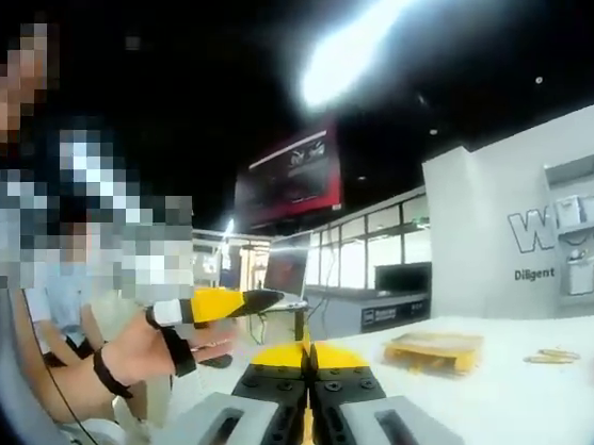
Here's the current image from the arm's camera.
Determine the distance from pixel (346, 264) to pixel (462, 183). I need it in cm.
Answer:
approx. 334cm
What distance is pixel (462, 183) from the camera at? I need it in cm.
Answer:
approx. 222cm
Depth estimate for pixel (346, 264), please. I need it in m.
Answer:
approx. 5.07m
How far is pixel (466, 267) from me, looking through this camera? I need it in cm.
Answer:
approx. 203cm
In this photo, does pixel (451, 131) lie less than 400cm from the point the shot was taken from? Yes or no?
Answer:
yes
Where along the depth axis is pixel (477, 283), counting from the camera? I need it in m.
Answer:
approx. 1.87m
